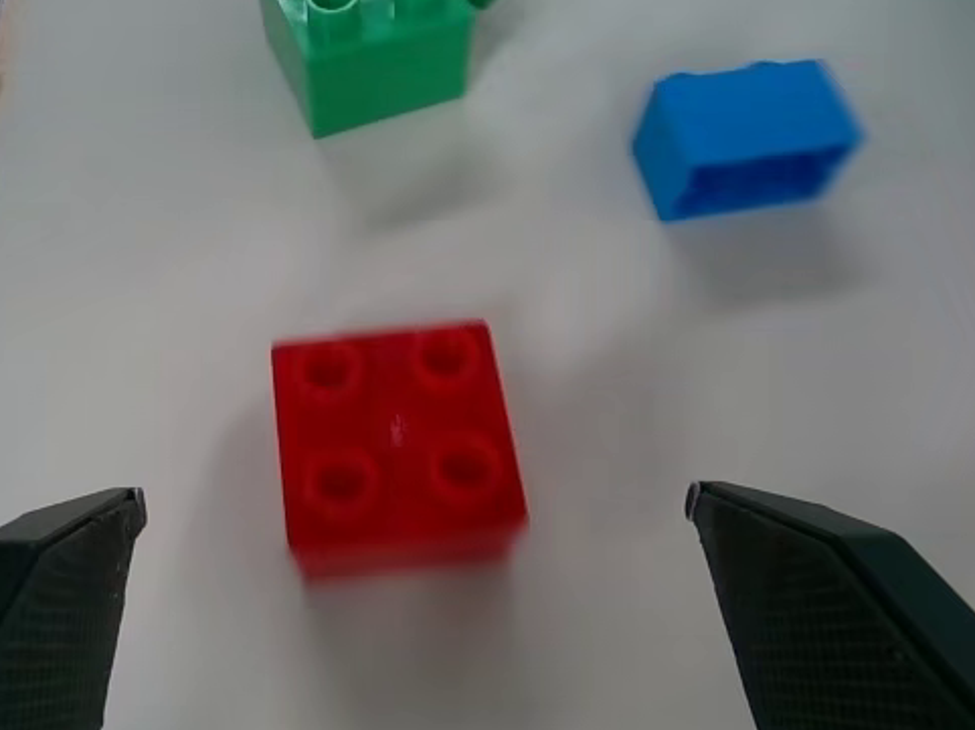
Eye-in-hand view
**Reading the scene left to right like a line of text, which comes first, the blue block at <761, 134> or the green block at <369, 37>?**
The green block.

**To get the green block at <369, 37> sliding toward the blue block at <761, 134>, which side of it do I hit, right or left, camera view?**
Left.

